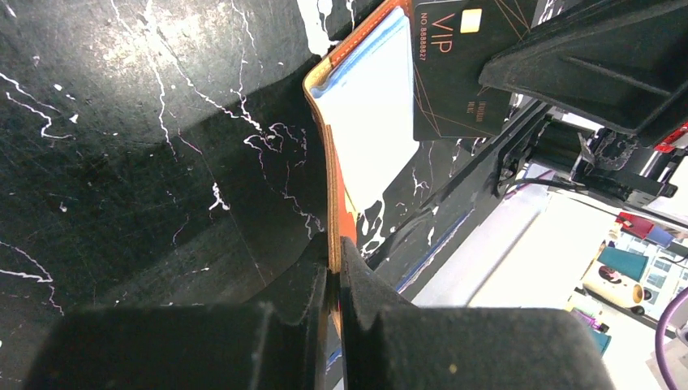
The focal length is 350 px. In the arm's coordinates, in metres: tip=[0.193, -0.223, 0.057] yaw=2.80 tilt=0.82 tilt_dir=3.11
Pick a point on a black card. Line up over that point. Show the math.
Black card: pixel (464, 28)
Spot straight below the gripper: (271, 197)
Error right in the picture ~ 0.101 m
Error up in the picture ~ 0.067 m
Picture right, in the arm's axes = (cos(yaw), sin(yaw)) = (cos(2.80), sin(2.80)) = (-0.942, 0.335)
Picture up, in the arm's axes = (-sin(yaw), cos(yaw)) = (-0.335, -0.942)
Move = error right * picture right + error up * picture up = 0.101 * (-0.942, 0.335) + 0.067 * (-0.335, -0.942) = (-0.118, -0.029) m
Goal = tip + move = (0.193, -0.223) + (-0.118, -0.029) = (0.075, -0.252) m
Length of the move = sqrt((-0.118)**2 + (-0.029)**2) = 0.122 m
Lined up to begin with (within 0.02 m)? 0.122 >= 0.02, so no
